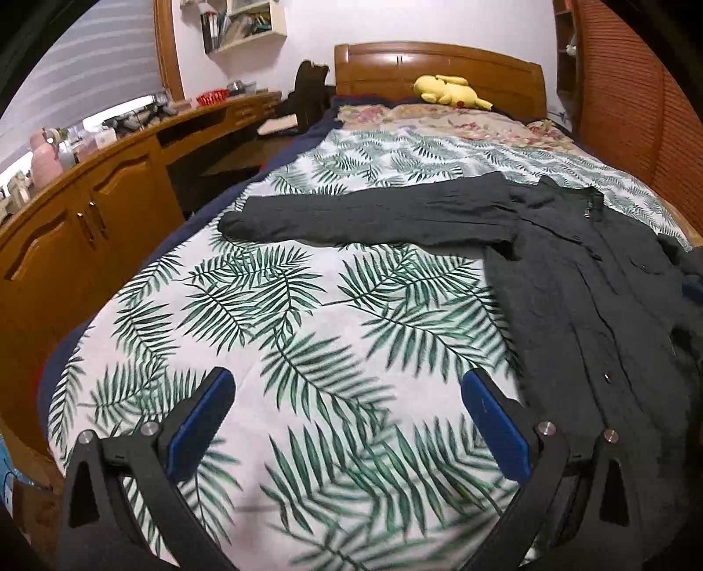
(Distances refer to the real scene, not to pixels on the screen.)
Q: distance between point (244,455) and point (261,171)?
64.8 cm.
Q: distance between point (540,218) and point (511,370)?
26.3 cm.
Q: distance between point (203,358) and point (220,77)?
213.6 cm.
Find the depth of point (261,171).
61.5 cm.
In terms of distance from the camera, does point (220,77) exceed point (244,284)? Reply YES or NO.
YES.
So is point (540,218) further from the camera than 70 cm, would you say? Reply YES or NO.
NO.
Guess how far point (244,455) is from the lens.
14.3 cm.
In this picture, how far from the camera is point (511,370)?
18.0 cm.
